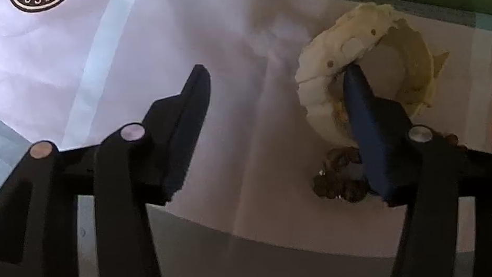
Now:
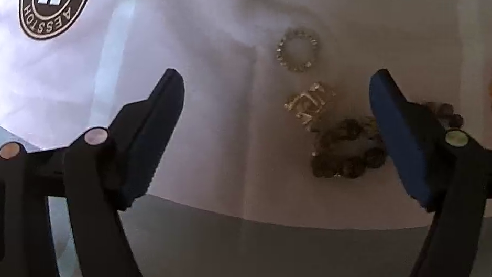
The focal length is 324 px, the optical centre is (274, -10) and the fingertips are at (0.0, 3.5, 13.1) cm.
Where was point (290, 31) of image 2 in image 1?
[306, 44]
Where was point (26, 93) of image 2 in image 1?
[5, 67]
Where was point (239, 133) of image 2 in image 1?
[240, 143]
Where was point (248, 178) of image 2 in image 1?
[244, 191]
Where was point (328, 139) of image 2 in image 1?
[341, 159]
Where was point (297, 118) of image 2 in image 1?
[304, 134]
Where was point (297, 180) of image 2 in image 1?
[297, 198]
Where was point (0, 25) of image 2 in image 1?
out of view
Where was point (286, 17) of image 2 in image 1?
[304, 28]
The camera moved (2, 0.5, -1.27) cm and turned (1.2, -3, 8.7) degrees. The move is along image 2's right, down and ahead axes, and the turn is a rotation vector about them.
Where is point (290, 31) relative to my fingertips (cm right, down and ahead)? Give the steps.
In image 1: (306, 44)
Lens distortion: small
Without the rotation = (306, 44) rotated by (-1.2, 3, -8.7) degrees = (332, 45)
Parallax in x = 332 - 290 = 42 px
Pixels from centre = 332 - 274 = 58 px
Depth = (focal length * move right - pixels from centre * move ahead) / parallax = (324 * 2 - 58 * (-1.27)) / 42 = (648 - (-73.66)) / 42 = 721.66 / 42 = 17.2 cm
Right of the camera = (x - centre x) * depth / focal length = (290 - 274) * 17.2 / 324 = 0.8 cm
Down from the camera = (y - centre y) * depth / focal length = (31 - (-10)) * 17.2 / 324 = 2.2 cm
Offset = (right, down, depth) - fingertips = (0.8, 2.2, 17.2) - (0.0, 3.5, 13.1) = (0.8, -1.3, 4.1) cm
Between the fingers? no
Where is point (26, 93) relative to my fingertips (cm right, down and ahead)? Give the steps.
In image 1: (5, 67)
Lens distortion: too large to triangulate
Depth by eye ~ 16.9 cm
Right of the camera ~ -17.5 cm
Down from the camera ~ 7.3 cm
Offset = (right, down, depth) - fingertips = (-17.5, 7.3, 16.9) - (0.0, 3.5, 13.1) = (-17.5, 3.8, 3.8) cm
Between the fingers? no
